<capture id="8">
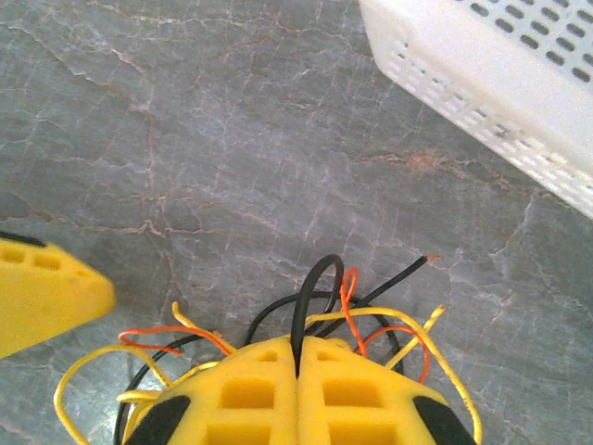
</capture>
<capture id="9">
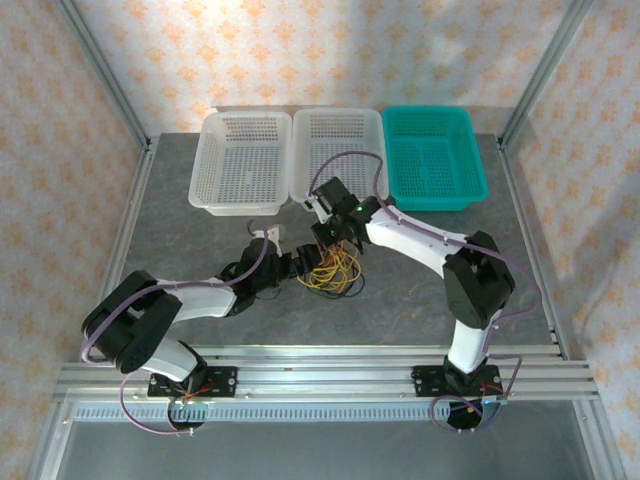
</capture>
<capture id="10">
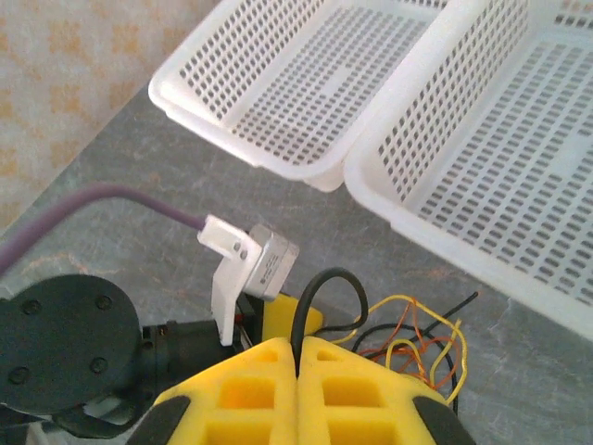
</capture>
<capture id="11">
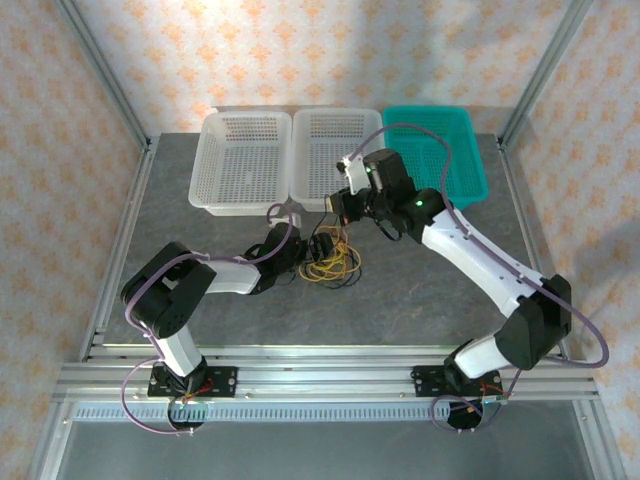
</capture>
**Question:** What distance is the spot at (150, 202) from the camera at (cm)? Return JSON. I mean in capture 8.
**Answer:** {"value_cm": 19.7}

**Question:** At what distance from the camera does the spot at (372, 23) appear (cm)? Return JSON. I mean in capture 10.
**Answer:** {"value_cm": 48.9}

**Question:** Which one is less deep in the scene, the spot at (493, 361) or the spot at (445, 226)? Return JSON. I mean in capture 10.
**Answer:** {"value": "spot at (493, 361)"}

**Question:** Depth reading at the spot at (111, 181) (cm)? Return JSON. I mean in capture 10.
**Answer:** {"value_cm": 51.6}

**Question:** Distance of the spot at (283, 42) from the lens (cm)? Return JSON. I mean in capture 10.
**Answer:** {"value_cm": 49.8}

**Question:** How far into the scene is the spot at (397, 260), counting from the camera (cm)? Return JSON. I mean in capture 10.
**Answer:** {"value_cm": 34.6}

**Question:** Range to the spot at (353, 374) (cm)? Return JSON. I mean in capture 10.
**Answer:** {"value_cm": 7.1}

